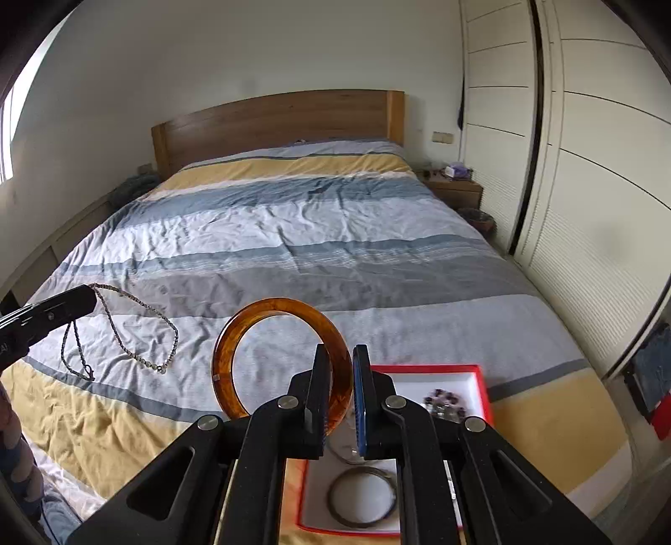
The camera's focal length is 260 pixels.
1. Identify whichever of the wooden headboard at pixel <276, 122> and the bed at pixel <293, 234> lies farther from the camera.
The wooden headboard.
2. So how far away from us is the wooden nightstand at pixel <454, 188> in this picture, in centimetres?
147.6 centimetres.
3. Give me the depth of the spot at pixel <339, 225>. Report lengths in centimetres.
71.9 centimetres.
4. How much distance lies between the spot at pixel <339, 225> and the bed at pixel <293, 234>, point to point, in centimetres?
13.5 centimetres.
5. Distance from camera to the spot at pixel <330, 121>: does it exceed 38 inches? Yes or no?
Yes.
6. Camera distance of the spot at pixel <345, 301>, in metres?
0.449 metres.
